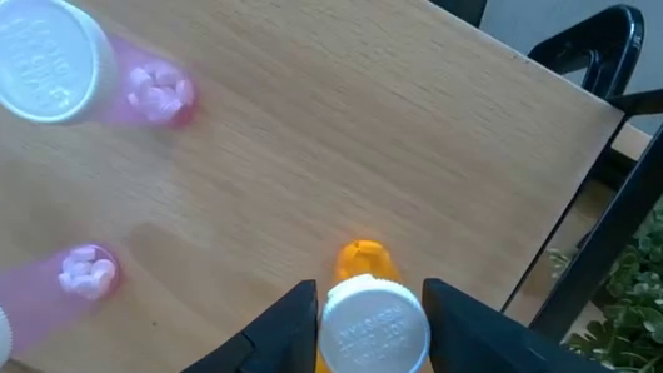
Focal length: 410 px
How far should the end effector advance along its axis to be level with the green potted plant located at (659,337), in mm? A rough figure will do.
40 millimetres
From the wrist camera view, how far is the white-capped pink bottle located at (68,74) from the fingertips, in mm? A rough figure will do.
88 millimetres
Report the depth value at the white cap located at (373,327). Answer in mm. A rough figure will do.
92 millimetres
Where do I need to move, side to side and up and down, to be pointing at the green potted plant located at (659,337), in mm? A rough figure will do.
118 millimetres to the right, 43 millimetres down
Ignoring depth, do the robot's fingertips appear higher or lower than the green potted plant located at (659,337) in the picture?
higher
